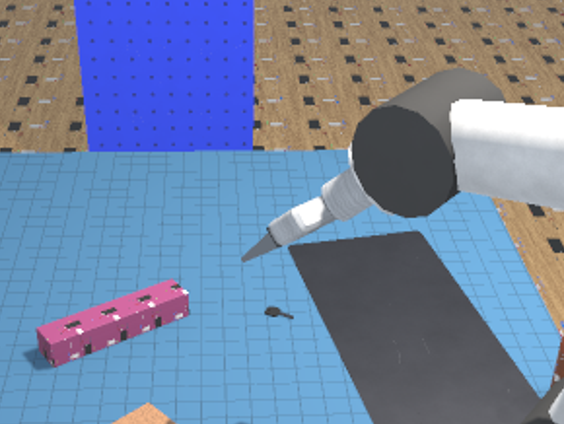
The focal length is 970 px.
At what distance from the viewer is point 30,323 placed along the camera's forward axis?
4.319 feet

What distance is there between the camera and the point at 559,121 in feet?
2.560

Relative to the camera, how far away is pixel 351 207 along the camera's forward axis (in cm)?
95.4

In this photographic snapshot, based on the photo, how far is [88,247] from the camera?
4.881 feet

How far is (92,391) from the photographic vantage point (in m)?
1.196

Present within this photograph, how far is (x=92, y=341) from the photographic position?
1.255m

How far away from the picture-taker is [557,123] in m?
0.780
